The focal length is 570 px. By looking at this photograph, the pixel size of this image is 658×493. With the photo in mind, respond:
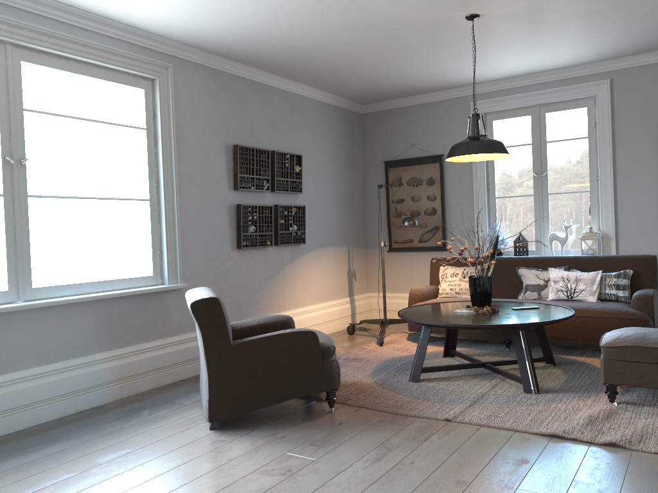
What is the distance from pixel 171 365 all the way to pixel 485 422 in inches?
98.2

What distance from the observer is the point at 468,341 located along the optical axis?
5.64 meters

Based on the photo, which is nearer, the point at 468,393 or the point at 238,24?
the point at 468,393

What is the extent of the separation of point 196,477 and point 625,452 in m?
2.08

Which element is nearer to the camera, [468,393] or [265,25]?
[468,393]

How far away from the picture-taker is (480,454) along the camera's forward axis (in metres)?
2.84

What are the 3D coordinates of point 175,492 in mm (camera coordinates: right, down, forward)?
(-689, 1120, 2552)

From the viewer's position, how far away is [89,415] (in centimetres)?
377

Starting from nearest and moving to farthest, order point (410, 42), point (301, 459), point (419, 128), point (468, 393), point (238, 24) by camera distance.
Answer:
point (301, 459) < point (468, 393) < point (238, 24) < point (410, 42) < point (419, 128)

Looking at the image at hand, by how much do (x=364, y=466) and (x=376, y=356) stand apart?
88.4 inches

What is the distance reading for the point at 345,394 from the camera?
3.95 m

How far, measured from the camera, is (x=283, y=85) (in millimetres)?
5866

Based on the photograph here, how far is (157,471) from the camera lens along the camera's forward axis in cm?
280

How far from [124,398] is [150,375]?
11.2 inches

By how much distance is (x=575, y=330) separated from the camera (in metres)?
4.72

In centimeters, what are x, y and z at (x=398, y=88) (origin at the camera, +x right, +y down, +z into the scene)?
(78, -174, 644)

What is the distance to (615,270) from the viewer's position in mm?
5189

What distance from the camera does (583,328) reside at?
4.68 metres

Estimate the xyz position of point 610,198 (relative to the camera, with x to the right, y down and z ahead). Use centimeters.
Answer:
(283, -44, 572)

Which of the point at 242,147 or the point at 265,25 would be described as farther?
the point at 242,147

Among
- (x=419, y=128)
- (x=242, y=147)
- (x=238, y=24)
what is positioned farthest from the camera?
(x=419, y=128)

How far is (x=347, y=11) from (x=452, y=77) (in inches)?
88.8

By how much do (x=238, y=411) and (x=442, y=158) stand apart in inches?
168
